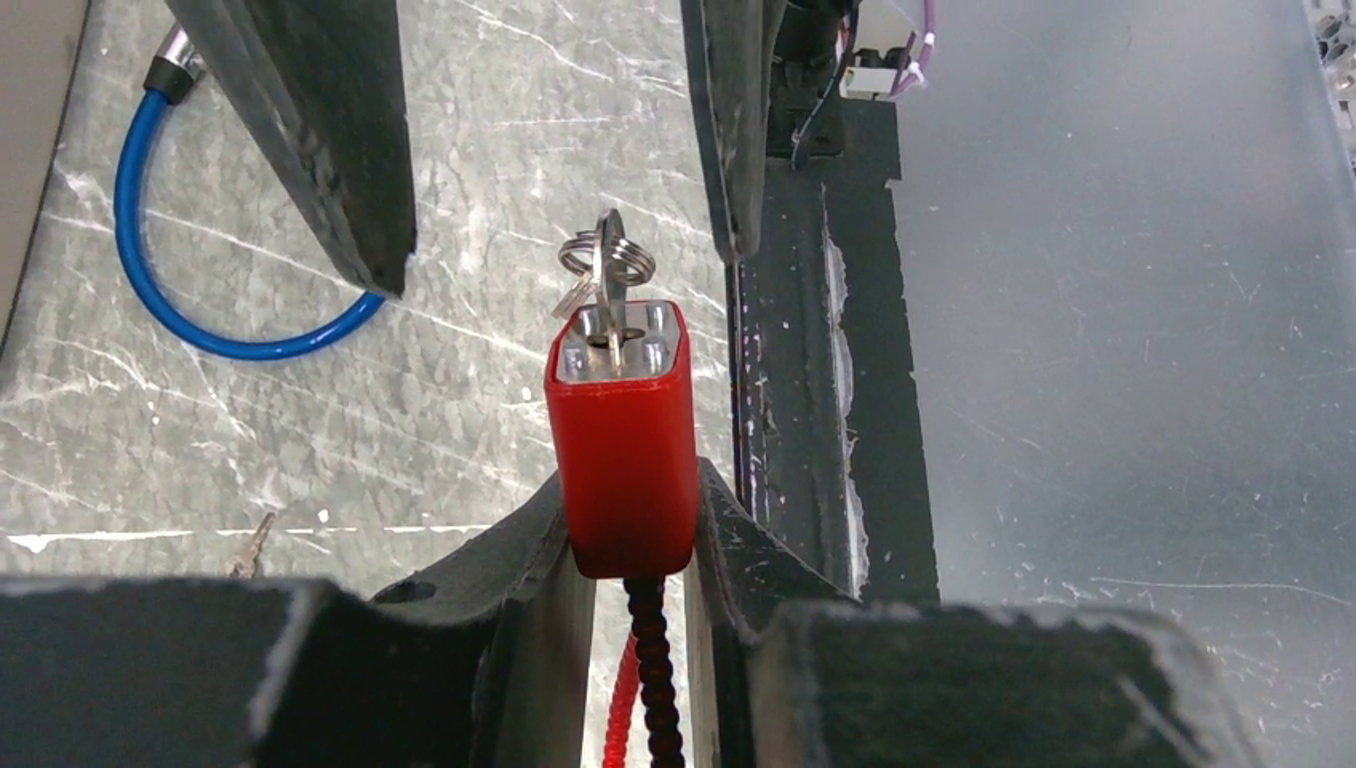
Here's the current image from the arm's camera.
width of the red padlock in metres? Leave out the unit.
Answer: 0.018
Guess the length of the red padlock. (Unit: metres) Leave out the unit.
Answer: 0.032
whats closer to the camera the red padlock or the thin key near (247, 559)
Answer: red padlock
